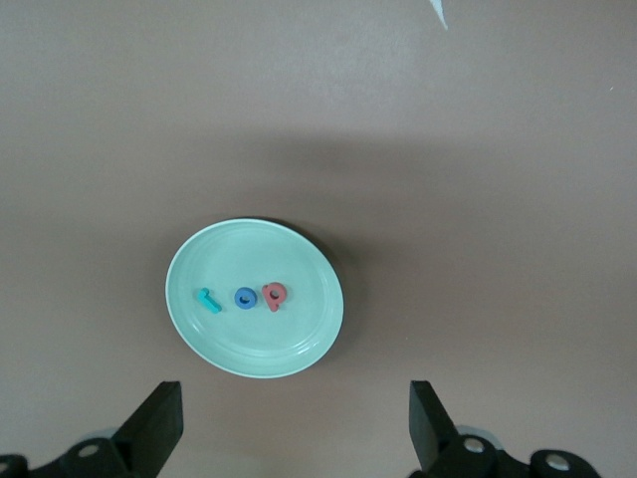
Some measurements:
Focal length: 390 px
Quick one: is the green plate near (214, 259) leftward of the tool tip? Yes.
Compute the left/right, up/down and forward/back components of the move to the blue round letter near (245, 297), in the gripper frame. Move the gripper 7.8 cm to the left, 2.5 cm down and 27.9 cm forward.
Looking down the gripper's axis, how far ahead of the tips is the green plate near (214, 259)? Around 26.9 cm forward.
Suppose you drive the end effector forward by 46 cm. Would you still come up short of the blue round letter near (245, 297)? No.
